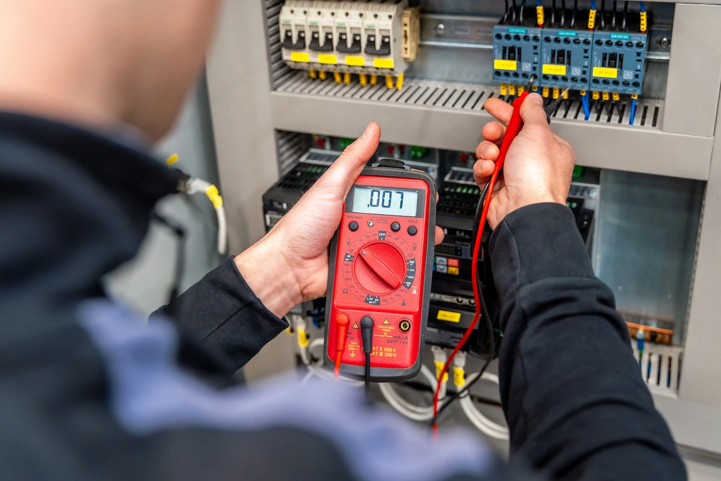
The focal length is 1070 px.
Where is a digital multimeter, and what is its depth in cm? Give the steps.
Position in the image: (382, 273)
Edges: (371, 379), (395, 161)
Span in pixels = √((395 − 371)² + (379 − 161)²) = 219 px
Physical span ≈ 17.3 cm
Depth = focal length × physical span ÷ span in pixels = 1070 × 17.3 ÷ 219 = 84.5 cm
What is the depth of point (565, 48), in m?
0.89
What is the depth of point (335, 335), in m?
0.83
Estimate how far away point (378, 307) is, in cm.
83.1
